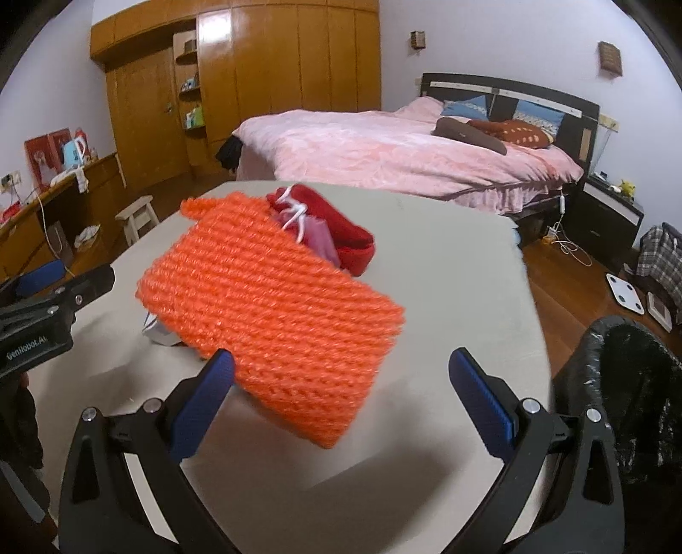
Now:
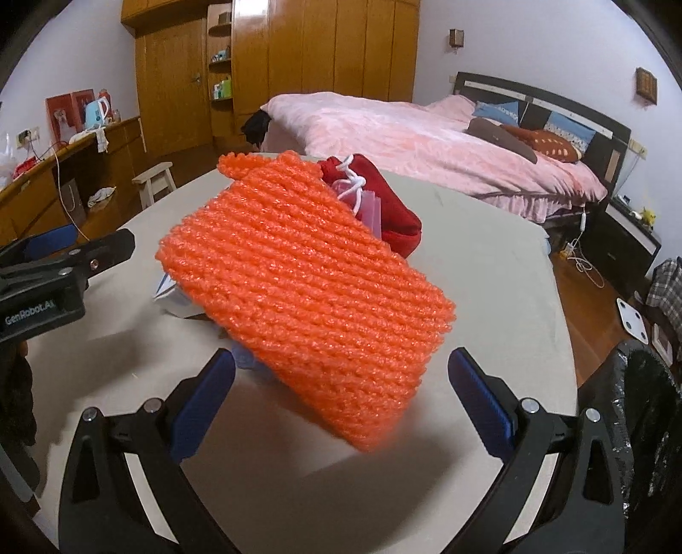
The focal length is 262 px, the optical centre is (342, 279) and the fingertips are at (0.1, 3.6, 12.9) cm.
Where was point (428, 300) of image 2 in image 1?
[373, 307]
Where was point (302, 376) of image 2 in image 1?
[257, 383]
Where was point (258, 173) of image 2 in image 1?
[210, 215]
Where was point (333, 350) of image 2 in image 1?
[283, 359]
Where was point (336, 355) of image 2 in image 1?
[287, 364]
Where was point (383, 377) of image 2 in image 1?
[333, 380]
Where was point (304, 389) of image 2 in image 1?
[261, 394]
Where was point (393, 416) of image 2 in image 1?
[346, 413]
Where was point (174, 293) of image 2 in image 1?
[158, 324]
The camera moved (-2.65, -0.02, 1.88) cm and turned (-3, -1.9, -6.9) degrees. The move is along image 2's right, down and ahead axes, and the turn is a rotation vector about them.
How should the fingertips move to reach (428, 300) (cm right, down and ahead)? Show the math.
Same point in image 1: (373, 307)
Lens distortion: small
Without the rotation = (373, 307) rotated by (3, 1.9, 6.9) degrees = (379, 297)
Parallax in x = 379 - 428 = -49 px
Pixels from centre = 379 - 342 = 37 px
Depth = (focal length · move right - pixels from centre · move ahead) / parallax = (262 · (-2.65) - 37 · 1.88) / (-49) = (-694.3 - 69.56) / (-49) = -763.86 / (-49) = 15.6 cm
Right of the camera ≈ 5.3 cm
Down from the camera ≈ 1.3 cm
Offset = (right, down, depth) - fingertips = (5.3, 1.3, 15.6) - (0.1, 3.6, 12.9) = (5.2, -2.3, 2.7) cm
Would the fingertips close on that exact spot? no
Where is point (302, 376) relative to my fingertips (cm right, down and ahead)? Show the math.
Same point in image 1: (257, 383)
Lens distortion: too large to triangulate
Depth by eye ≈ 11.2 cm
Right of the camera ≈ -1.8 cm
Down from the camera ≈ 4.4 cm
Offset = (right, down, depth) - fingertips = (-1.8, 4.4, 11.2) - (0.1, 3.6, 12.9) = (-1.9, 0.8, -1.7) cm
Would the fingertips close on that exact spot? yes
